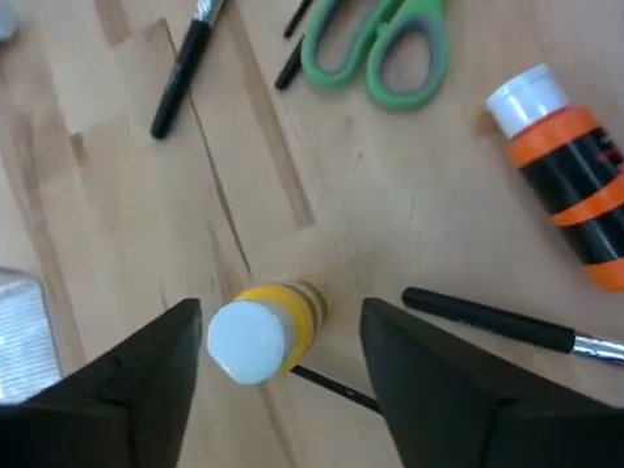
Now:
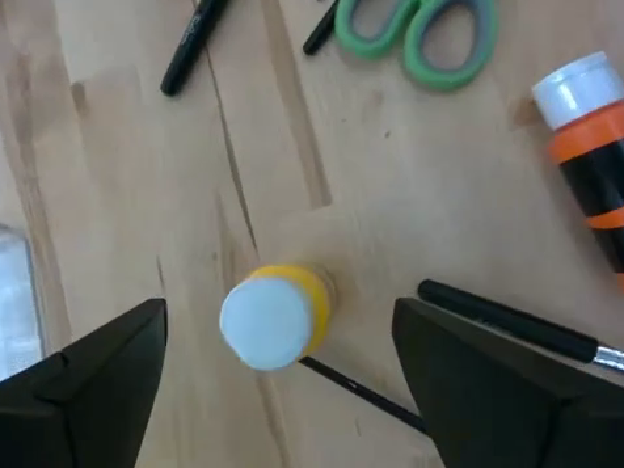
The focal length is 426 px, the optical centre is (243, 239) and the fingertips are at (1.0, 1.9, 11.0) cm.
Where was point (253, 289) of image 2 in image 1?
[233, 312]
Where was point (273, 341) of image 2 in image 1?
[254, 358]
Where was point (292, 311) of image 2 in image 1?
[270, 329]
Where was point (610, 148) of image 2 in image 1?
[561, 151]
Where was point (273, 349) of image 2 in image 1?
[255, 365]
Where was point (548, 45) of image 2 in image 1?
[498, 60]
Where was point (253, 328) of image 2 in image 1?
[237, 347]
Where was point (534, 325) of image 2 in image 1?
[513, 322]
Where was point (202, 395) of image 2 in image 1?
[211, 412]
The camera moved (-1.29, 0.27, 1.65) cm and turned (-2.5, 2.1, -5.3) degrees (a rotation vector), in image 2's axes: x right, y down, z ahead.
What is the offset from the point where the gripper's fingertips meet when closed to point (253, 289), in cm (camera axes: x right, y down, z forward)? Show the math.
In image 1: (233, 312)
Lens distortion: small
Corrected for the turn = (233, 312) rotated by (2.5, -2.1, 5.3) degrees = (212, 291)
Parallax in x = 212 - 253 = -41 px
Pixels from centre = 212 - 243 = -31 px
Depth = (focal length * move right - pixels from centre * move ahead) / parallax = (426 * (-1.29) - (-31) * 1.65) / (-41) = (-549.54 - (-51.15)) / (-41) = -498.39 / (-41) = 12.2 cm
Right of the camera = (x - centre x) * depth / focal length = (253 - 243) * 12.2 / 426 = 0.3 cm
Down from the camera = (y - centre y) * depth / focal length = (289 - 239) * 12.2 / 426 = 1.4 cm
From the fingertips = (right, down, depth) - fingertips = (0.3, 1.4, 12.2) - (1.0, 1.9, 11.0) = (-0.7, -0.5, 1.2) cm
Between the fingers? maybe
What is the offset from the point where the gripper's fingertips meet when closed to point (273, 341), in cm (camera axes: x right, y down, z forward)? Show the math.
In image 1: (254, 358)
Lens distortion: small
Corrected for the turn = (254, 358) rotated by (2.5, -2.1, 5.3) degrees = (228, 338)
Parallax in x = 228 - 273 = -45 px
Pixels from centre = 228 - 243 = -15 px
Depth = (focal length * move right - pixels from centre * move ahead) / parallax = (426 * (-1.29) - (-15) * 1.65) / (-45) = (-549.54 - (-24.75)) / (-45) = -524.79 / (-45) = 11.7 cm
Right of the camera = (x - centre x) * depth / focal length = (273 - 243) * 11.7 / 426 = 0.8 cm
Down from the camera = (y - centre y) * depth / focal length = (341 - 239) * 11.7 / 426 = 2.8 cm
From the fingertips = (right, down, depth) - fingertips = (0.8, 2.8, 11.7) - (1.0, 1.9, 11.0) = (-0.2, 0.9, 0.7) cm
Between the fingers? maybe
